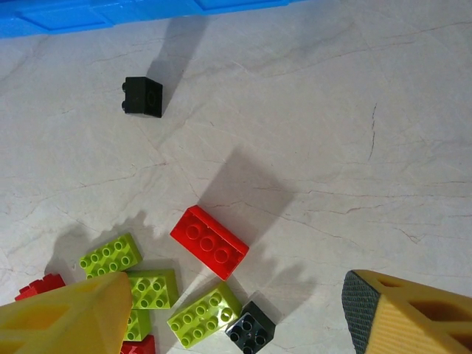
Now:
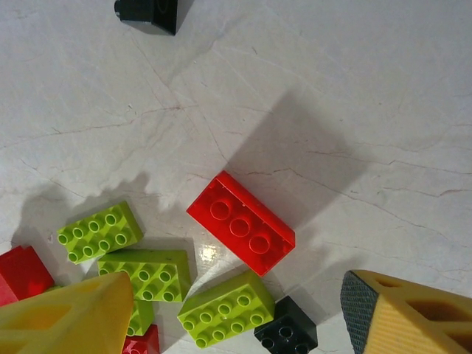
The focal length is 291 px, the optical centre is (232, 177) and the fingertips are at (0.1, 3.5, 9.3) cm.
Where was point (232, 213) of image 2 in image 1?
[201, 233]
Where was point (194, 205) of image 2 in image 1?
[175, 229]
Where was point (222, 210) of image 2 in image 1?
[194, 232]
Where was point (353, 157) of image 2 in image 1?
[284, 190]
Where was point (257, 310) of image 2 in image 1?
[224, 309]
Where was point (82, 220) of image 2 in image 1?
[98, 249]
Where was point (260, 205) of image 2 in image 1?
[221, 227]
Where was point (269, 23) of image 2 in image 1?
[219, 107]
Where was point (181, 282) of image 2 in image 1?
[169, 291]
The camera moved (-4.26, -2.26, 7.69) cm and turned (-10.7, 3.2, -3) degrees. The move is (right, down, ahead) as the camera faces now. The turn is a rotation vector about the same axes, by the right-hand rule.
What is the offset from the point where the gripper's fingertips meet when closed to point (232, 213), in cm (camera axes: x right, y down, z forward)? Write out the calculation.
In image 1: (201, 233)
Lens distortion: small
Corrected for the turn = (201, 233) rotated by (10.7, -3.2, 3) degrees = (184, 176)
Parallax in x = 184 - 232 = -48 px
Pixels from centre = 184 - 232 = -48 px
Depth = (focal length * move right - pixels from centre * move ahead) / parallax = (291 * (-4.26) - (-48) * 7.69) / (-48) = (-1239.66 - (-369.12)) / (-48) = -870.54 / (-48) = 18.1 cm
Right of the camera = (x - centre x) * depth / focal length = (232 - 232) * 18.1 / 291 = 0.0 cm
Down from the camera = (y - centre y) * depth / focal length = (213 - 177) * 18.1 / 291 = 2.2 cm
From the fingertips = (right, down, depth) - fingertips = (0.0, 2.2, 18.1) - (0.1, 3.5, 9.3) = (-0.1, -1.3, 8.8) cm
Between the fingers? no
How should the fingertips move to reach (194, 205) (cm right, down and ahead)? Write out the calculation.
In image 1: (175, 229)
Lens distortion: small
Corrected for the turn = (175, 229) rotated by (10.7, -3.2, 3) degrees = (158, 171)
Parallax in x = 158 - 194 = -36 px
Pixels from centre = 158 - 232 = -74 px
Depth = (focal length * move right - pixels from centre * move ahead) / parallax = (291 * (-4.26) - (-74) * 7.69) / (-36) = (-1239.66 - (-569.06)) / (-36) = -670.6 / (-36) = 18.6 cm
Right of the camera = (x - centre x) * depth / focal length = (194 - 232) * 18.6 / 291 = -2.4 cm
Down from the camera = (y - centre y) * depth / focal length = (205 - 177) * 18.6 / 291 = 1.8 cm
From the fingertips = (right, down, depth) - fingertips = (-2.4, 1.8, 18.6) - (0.1, 3.5, 9.3) = (-2.5, -1.7, 9.3) cm
Between the fingers? no
